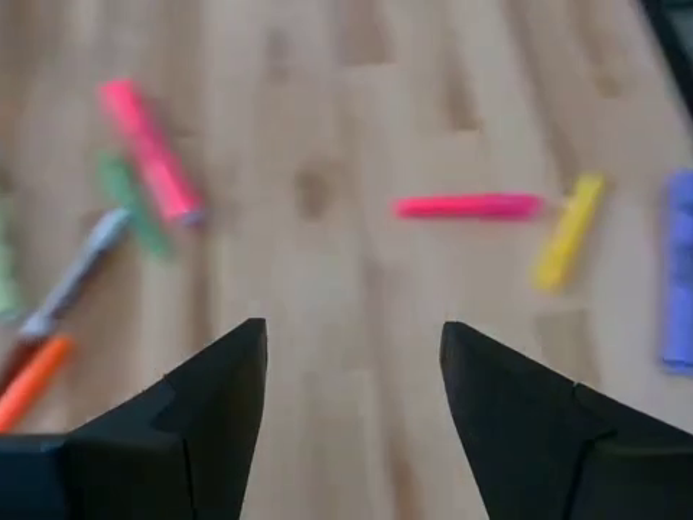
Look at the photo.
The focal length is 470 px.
(1) To stop the green marker at (117, 178) from being pushed sideways into the yellow marker at (559, 253), which side of the green marker at (117, 178) should a stopper go on, right or left, as the camera sees it?
Solution: Right
(2) A person stands across from the camera looking straight at it. To that person, is the purple-blue marker at (687, 187) on the right or left side of the green marker at (117, 178)?
Solution: Left
(3) If the camera were level and pointing due north, would the yellow marker at (559, 253) be toward the west or east?
Solution: East
